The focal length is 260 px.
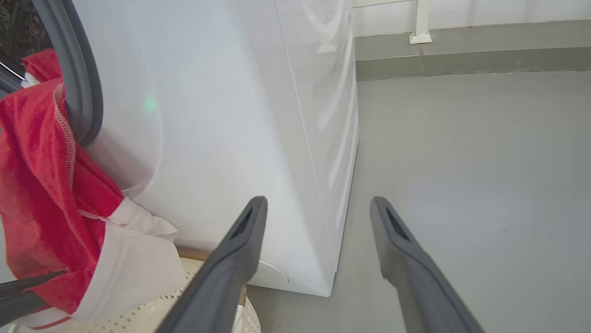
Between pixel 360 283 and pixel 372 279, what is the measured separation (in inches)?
0.78

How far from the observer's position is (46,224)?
9.83 inches

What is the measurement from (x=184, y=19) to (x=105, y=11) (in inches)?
2.74

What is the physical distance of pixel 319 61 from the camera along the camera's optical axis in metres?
0.281

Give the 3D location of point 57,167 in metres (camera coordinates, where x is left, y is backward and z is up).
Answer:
(0.207, -0.230, -0.001)

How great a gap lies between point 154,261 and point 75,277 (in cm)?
6.8

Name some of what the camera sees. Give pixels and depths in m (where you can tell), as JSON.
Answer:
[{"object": "garment", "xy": [39, 183], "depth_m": 0.247}, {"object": "grey rubber ring", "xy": [79, 77]}, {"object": "white railing", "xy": [421, 8], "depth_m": 0.856}]

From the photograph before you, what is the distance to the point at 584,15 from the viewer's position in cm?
81.7

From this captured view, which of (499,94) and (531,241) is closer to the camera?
(531,241)

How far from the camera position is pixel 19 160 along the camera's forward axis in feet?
0.788

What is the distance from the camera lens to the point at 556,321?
0.978 feet

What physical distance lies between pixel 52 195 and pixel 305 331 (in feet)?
1.130

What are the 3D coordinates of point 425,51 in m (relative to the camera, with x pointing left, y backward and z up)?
(-0.425, -0.850, 0.377)

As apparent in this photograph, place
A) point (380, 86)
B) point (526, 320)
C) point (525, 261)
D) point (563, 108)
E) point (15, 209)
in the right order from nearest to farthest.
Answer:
point (15, 209)
point (526, 320)
point (525, 261)
point (563, 108)
point (380, 86)

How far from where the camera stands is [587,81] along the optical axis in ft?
2.175

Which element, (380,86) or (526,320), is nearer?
(526,320)

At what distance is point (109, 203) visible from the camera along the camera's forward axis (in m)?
0.266

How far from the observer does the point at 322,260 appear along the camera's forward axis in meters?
0.320
